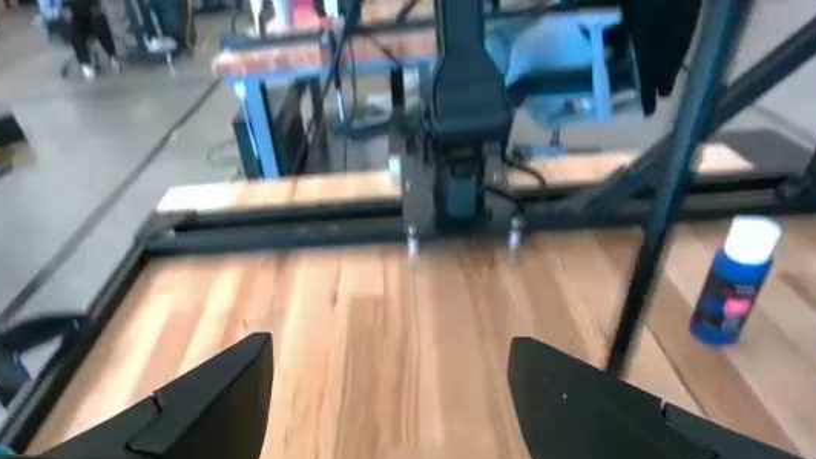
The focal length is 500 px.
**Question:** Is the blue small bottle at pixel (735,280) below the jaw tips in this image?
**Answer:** no

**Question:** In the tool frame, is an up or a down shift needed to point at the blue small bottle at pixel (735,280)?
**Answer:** down

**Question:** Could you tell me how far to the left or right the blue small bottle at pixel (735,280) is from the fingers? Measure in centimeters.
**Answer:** 26.4 cm to the right

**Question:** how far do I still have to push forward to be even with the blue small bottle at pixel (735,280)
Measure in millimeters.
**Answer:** 234 mm

